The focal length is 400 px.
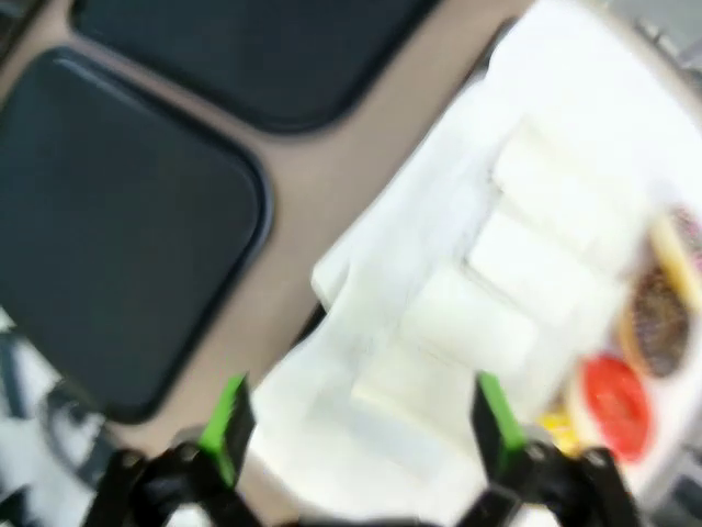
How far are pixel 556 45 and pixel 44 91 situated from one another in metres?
0.46

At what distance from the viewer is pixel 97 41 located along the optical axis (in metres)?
0.27

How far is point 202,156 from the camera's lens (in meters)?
0.28

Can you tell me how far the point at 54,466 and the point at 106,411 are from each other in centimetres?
37.4

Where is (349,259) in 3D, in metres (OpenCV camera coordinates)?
(-0.001, -0.007, 0.232)

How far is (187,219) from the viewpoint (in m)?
0.28

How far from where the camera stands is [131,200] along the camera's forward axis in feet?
0.92

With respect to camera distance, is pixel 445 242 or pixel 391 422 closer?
pixel 445 242

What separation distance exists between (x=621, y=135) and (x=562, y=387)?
0.19 metres

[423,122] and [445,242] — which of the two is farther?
[423,122]

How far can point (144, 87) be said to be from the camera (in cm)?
27.6

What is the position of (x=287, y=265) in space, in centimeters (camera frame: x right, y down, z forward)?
(-4.5, -0.4, 27.8)

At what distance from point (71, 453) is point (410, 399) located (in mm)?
545

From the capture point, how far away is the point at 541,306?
22.7 cm

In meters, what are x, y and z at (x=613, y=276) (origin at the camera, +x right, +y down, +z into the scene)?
(0.183, 0.003, 0.236)

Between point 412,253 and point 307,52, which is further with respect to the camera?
point 307,52

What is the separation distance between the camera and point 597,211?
23.9 centimetres

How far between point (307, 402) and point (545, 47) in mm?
303

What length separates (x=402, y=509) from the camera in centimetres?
25.9

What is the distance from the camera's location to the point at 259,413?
248 millimetres

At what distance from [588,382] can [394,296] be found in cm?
14.5
